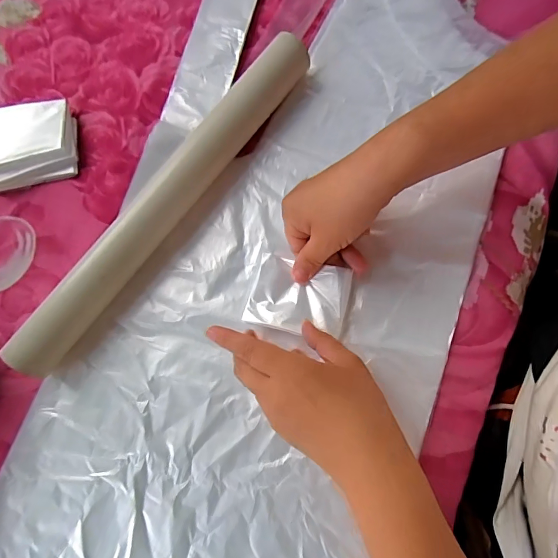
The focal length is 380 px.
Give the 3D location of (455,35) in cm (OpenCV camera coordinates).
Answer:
(16.8, -22.9, 36.7)

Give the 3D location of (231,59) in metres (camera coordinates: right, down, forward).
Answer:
(-0.044, -0.211, 0.385)

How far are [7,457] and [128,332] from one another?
0.446ft

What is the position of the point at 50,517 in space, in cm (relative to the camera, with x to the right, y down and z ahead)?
(-17.8, 18.8, 30.2)

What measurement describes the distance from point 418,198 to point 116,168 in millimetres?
277

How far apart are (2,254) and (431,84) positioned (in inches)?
16.82

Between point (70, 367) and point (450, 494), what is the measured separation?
324mm

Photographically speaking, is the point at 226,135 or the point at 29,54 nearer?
the point at 226,135

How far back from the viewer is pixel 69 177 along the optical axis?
372 millimetres

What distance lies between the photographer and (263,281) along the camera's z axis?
1.073 ft

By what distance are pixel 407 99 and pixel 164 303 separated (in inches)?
11.47

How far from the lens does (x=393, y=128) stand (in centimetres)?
25.5

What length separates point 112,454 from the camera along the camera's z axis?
1.025 feet

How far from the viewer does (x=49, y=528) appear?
300 mm

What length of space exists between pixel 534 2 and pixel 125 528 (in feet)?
1.95

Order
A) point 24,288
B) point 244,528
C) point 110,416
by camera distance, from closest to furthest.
point 244,528 → point 110,416 → point 24,288

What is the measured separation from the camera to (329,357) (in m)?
0.27

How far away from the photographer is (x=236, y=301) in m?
0.33

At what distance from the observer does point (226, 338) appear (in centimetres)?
27.0

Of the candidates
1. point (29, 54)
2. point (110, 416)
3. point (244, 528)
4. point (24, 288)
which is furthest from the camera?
point (29, 54)

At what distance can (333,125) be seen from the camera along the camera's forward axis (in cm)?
36.3

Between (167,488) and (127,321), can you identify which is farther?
(127,321)
